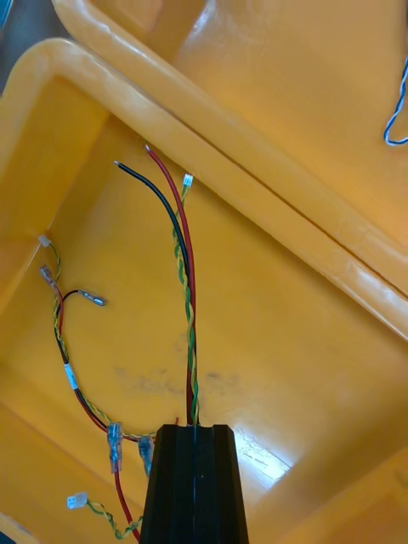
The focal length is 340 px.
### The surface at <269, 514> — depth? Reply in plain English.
The camera is separated from the surface at <269, 514> by 0.276 m.

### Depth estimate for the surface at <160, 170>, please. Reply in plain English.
The estimated depth of the surface at <160, 170> from the camera is 0.216 m.

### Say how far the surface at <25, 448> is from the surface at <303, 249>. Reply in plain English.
In the real scene, the surface at <25, 448> and the surface at <303, 249> are separated by 0.285 m, point to point.

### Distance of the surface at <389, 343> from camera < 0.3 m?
yes

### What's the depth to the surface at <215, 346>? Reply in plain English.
The scene depth at the surface at <215, 346> is 0.242 m.

